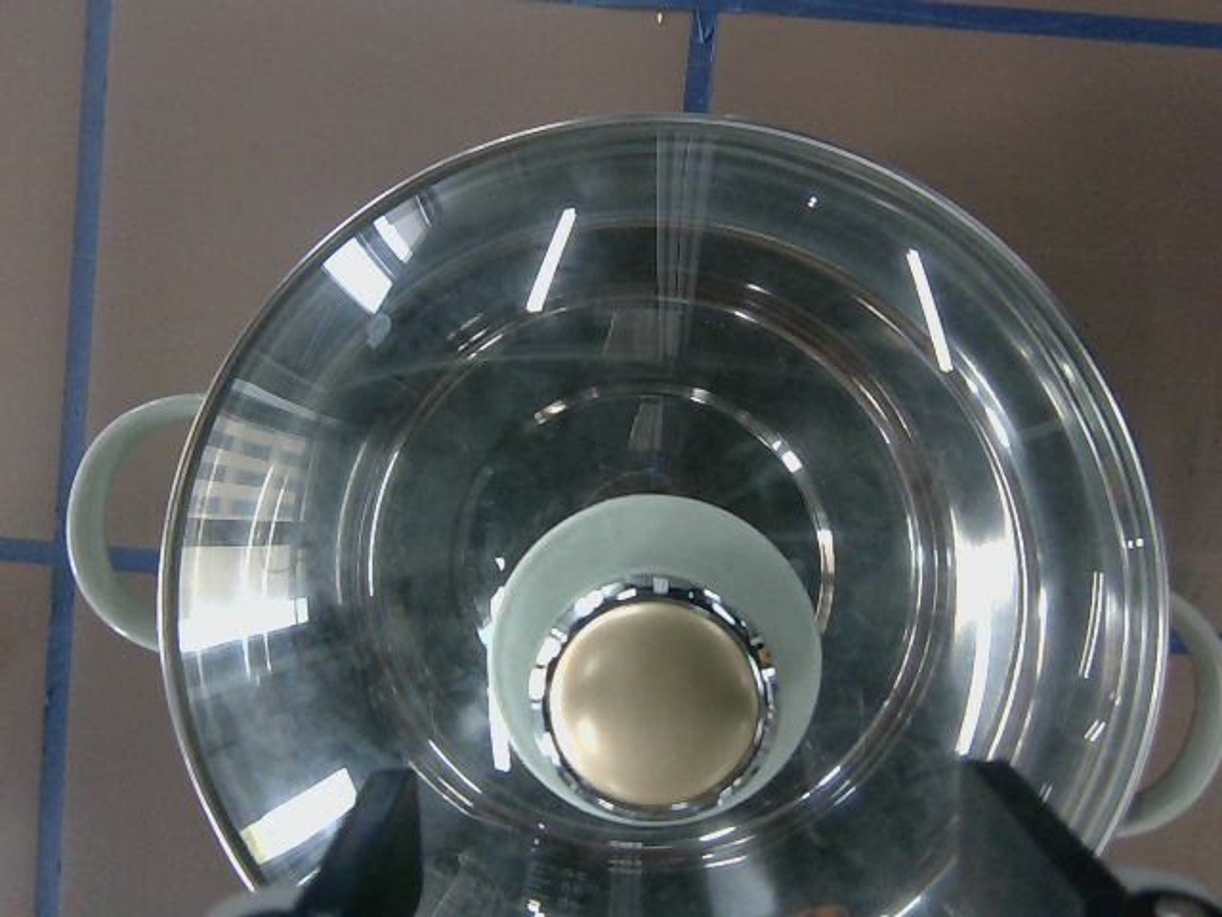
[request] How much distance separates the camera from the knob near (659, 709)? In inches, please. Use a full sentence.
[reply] The estimated depth of the knob near (659, 709) from the camera is 5.8in.
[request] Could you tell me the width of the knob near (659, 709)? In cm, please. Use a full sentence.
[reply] The knob near (659, 709) is approximately 3.7cm in width.
